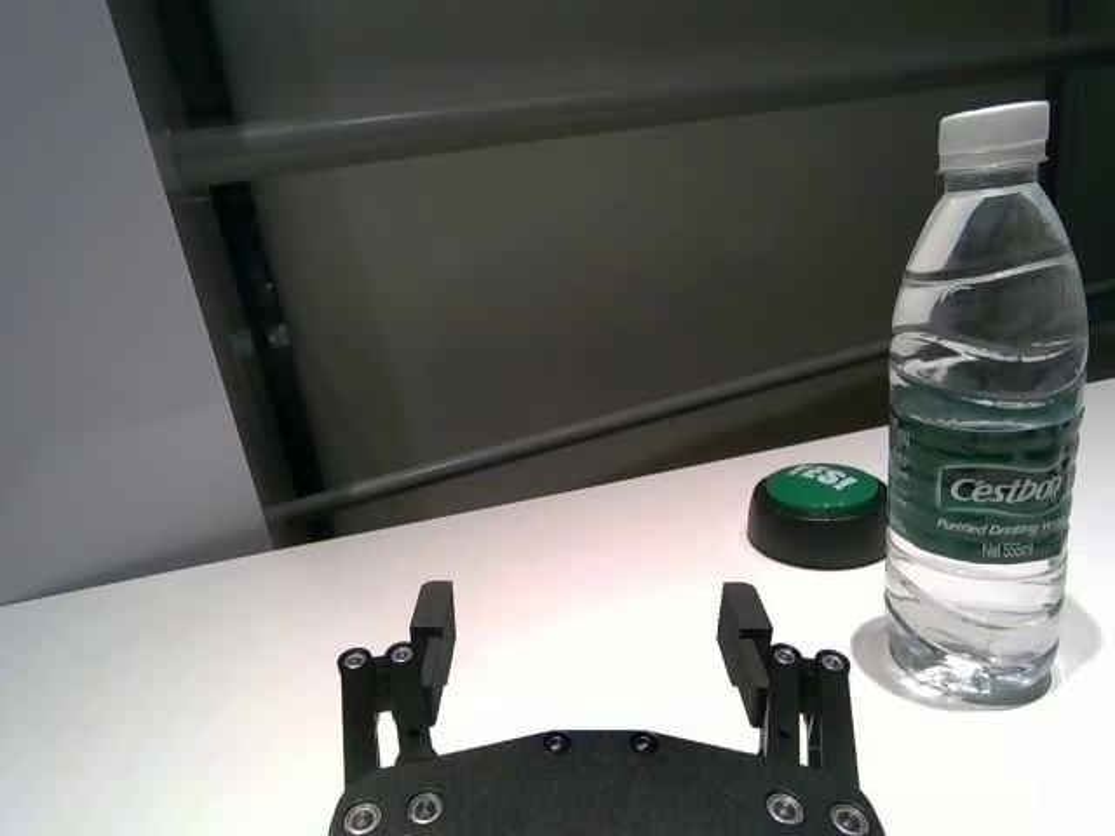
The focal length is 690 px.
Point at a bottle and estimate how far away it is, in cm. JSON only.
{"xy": [985, 420], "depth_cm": 24.5}
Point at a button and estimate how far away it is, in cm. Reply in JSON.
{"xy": [819, 512], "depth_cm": 38.1}
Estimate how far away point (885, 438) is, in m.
0.567
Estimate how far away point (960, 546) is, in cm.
26.2
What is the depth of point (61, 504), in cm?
51.8
